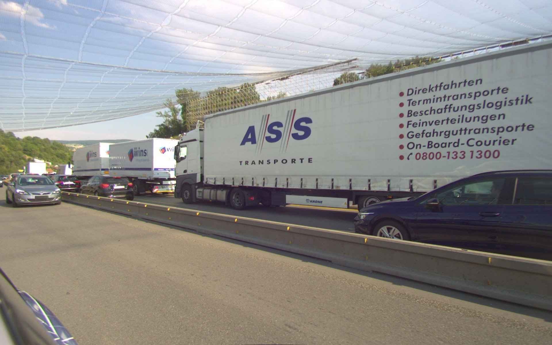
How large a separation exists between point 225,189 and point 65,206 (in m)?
7.95

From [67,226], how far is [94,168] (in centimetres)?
1880

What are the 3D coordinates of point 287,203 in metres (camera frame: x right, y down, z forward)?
(0.53, 1.08, 9.89)

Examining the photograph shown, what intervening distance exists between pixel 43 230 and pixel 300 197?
291 inches

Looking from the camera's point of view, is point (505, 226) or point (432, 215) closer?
point (505, 226)

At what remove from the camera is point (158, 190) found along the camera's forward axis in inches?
705

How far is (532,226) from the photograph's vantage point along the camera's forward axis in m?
3.80

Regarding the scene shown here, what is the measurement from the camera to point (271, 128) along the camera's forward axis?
10332 mm

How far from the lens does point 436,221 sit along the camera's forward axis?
4514 mm

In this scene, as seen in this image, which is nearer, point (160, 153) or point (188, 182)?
point (188, 182)

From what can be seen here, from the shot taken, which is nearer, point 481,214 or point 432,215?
point 481,214

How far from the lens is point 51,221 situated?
909 centimetres

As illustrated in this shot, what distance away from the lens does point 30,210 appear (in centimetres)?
1207

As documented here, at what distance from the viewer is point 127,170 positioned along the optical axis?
2001cm

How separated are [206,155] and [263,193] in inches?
134

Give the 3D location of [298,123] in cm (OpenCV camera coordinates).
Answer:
(91, -156, 961)

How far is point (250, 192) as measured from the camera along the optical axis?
1127 cm

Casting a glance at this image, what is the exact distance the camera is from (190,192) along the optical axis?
13.8m

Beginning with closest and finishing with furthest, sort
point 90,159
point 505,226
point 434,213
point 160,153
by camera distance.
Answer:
1. point 505,226
2. point 434,213
3. point 160,153
4. point 90,159

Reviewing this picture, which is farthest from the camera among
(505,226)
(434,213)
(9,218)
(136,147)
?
(136,147)

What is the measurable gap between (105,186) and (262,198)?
825cm

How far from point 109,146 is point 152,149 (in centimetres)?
716

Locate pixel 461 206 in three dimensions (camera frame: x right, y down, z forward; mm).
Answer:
(2883, 520, 4363)
